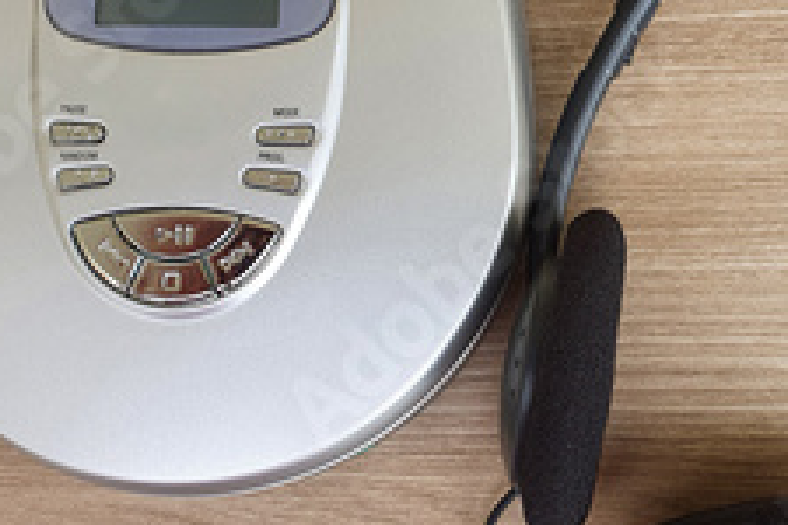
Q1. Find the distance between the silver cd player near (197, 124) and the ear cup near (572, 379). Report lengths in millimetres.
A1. 93 millimetres

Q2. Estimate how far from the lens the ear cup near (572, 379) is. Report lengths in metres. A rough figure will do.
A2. 0.32 metres

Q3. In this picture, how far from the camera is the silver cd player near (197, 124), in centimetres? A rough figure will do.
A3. 34 centimetres

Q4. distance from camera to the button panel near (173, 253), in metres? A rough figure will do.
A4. 0.33 metres

